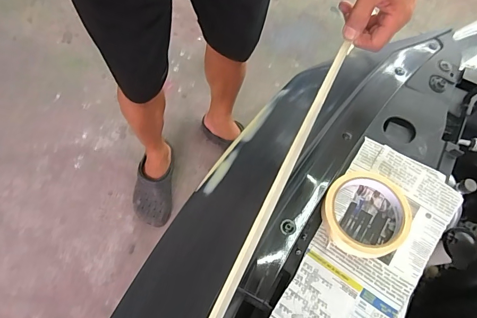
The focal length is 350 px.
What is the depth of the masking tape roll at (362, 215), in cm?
39.4
